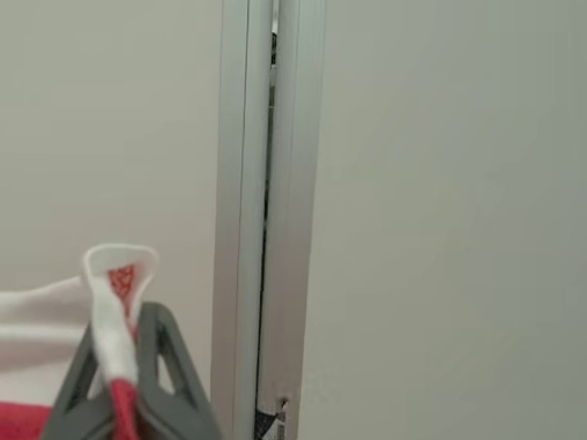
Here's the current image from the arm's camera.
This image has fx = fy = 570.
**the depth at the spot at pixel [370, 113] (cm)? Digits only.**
45.4

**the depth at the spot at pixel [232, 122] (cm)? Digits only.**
45.1

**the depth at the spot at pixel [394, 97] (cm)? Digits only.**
45.3

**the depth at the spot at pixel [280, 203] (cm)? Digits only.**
46.3

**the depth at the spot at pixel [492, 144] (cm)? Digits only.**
45.2

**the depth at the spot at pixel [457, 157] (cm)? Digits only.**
45.4

